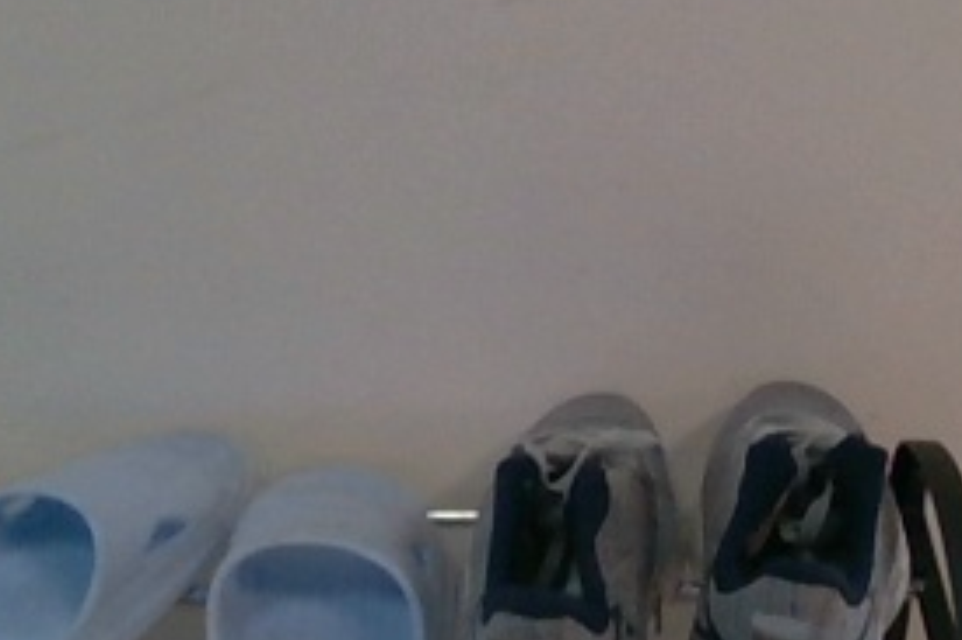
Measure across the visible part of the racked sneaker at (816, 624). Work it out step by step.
Actual size ≈ 6.6 cm
Endpoints: (698, 611), (883, 632)
Size in pixels = √((883 − 698)² + (632 − 611)²) = 186 px
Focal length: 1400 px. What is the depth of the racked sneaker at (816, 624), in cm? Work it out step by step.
Depth = focal length × actual size ÷ size in pixels = 1400 × 6.6 ÷ 186 = 49.7 cm
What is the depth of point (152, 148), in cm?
56.9
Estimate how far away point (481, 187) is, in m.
0.579
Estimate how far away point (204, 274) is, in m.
0.602
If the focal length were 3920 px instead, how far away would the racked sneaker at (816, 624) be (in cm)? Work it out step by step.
Depth = focal length × actual size ÷ size in pixels = 3920 × 6.6 ÷ 186 = 139.1 cm
